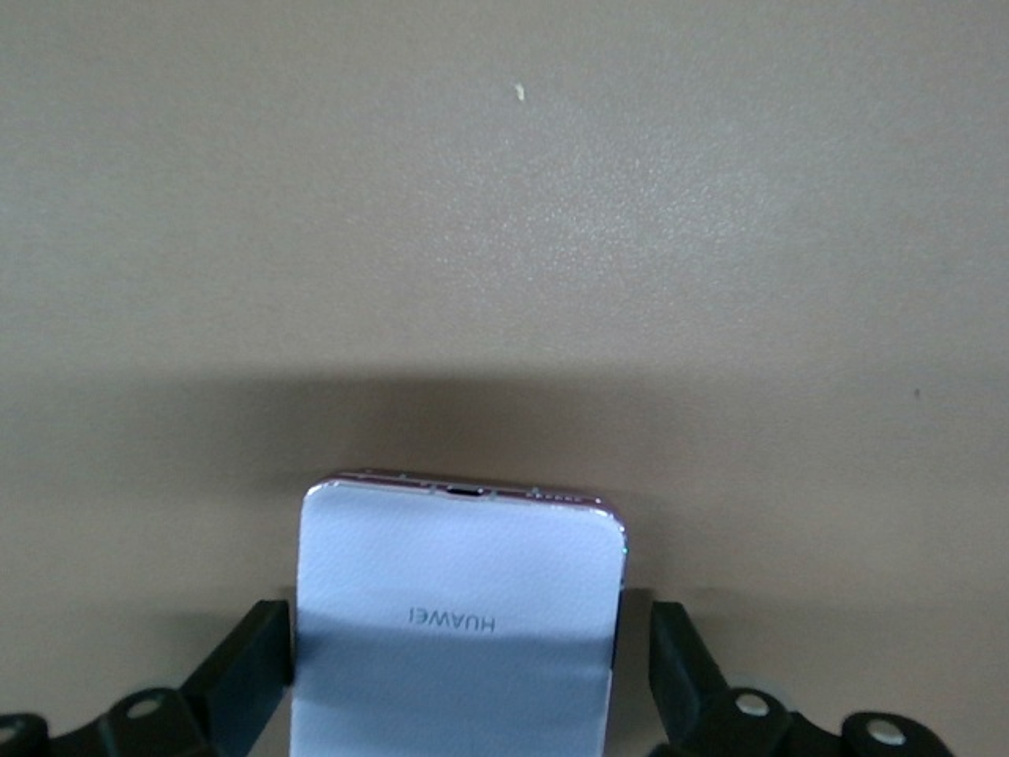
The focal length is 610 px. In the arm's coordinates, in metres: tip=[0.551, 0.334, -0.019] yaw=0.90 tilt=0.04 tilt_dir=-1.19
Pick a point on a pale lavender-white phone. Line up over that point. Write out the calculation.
Pale lavender-white phone: at (457, 623)
Going straight down, the gripper lands at: (471, 616)
Gap right in the picture ≈ -0.001 m
Gap up in the picture ≈ 0.012 m
Picture right, in the arm's axes = (cos(yaw), sin(yaw)) = (cos(0.90), sin(0.90)) = (0.622, 0.783)
Picture up, in the arm's axes = (-sin(yaw), cos(yaw)) = (-0.783, 0.622)
Move = gap right × picture right + gap up × picture up = -0.001 × (0.622, 0.783) + 0.012 × (-0.783, 0.622) = (-0.010, 0.007) m
Goal = tip + move = (0.551, 0.334) + (-0.010, 0.007) = (0.541, 0.341) m
Length of the move = √((-0.010)² + 0.007²) = 0.012 m
Already lined up (within 0.02 m)? 0.012 < 0.02, so yes
